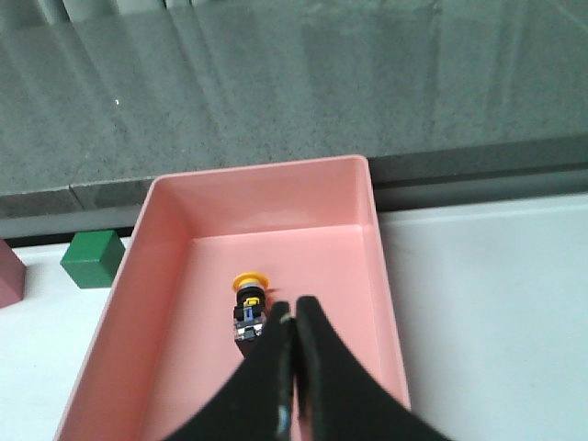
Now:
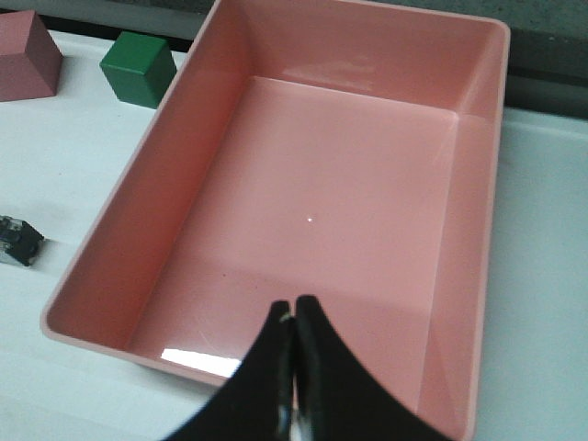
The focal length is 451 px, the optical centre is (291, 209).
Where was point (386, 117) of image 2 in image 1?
[305, 242]
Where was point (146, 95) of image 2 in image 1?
[103, 277]
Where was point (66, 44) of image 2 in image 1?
[28, 256]
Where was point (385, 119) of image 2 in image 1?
[305, 244]
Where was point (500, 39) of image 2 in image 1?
[362, 167]
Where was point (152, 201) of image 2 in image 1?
[121, 359]
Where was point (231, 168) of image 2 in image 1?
[188, 317]
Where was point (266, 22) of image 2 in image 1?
[192, 196]
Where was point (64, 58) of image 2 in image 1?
[28, 267]
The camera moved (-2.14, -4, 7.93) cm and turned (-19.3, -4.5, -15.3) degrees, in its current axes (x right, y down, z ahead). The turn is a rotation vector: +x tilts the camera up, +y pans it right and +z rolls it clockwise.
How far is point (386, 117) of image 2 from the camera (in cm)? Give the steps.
Match in image 1: (305, 242)
Lens distortion: small
With the camera's turn undone = (305, 242) rotated by (19.3, 4.5, 15.3) degrees = (353, 96)
Shift in x = 353 - 386 = -33 px
Pixels from centre = 353 - 291 = 62 px
Depth = (focal length · move right - pixels from centre · move ahead) / shift = (451 · (-2.14) - 62 · 7.93) / (-33) = (-965.14 - 491.66) / (-33) = -1456.8 / (-33) = 44.1 cm
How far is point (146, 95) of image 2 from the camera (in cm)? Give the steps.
Match in image 1: (103, 277)
Lens distortion: small
With the camera's turn undone = (103, 277) rotated by (19.3, 4.5, 15.3) degrees = (148, 78)
Shift in y = 78 - 95 = -17 px
Pixels from centre = 78 - 209 = -131 px
Depth = (focal length · move down - pixels from centre · move ahead) / shift = (451 · (-4) - (-131) · 7.93) / (-17) = (-1804 - (-1038.83)) / (-17) = -765.17 / (-17) = 45.0 cm
